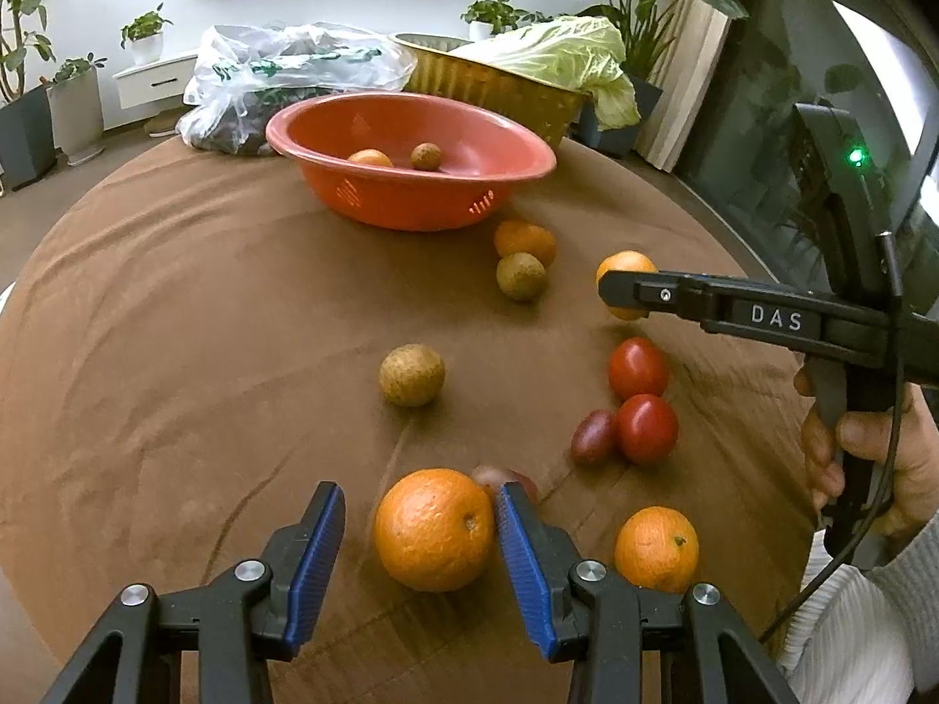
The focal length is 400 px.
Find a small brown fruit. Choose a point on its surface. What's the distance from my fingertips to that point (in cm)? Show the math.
Where the fingertips would meet: at (418, 498), depth ≈ 13.1 cm
Small brown fruit: at (411, 377), depth ≈ 17.0 cm
Ahead = object depth - fingertip depth = 17.0 - 13.1 = 3.9 cm
Right of the fingertips ≈ -0.3 cm
Down from the fingertips ≈ -4.1 cm
Straight-line distance = sqrt(ahead^2 + right^2 + down^2) = sqrt(3.9^2 + (-0.3)^2 + (-4.1)^2) = 5.7 cm
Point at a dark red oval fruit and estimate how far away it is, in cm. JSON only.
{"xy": [647, 424], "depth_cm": 17.2}
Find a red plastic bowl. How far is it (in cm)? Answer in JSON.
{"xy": [487, 153], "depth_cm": 31.5}
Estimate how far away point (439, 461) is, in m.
0.175
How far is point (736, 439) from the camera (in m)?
0.206
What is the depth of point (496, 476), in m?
0.157
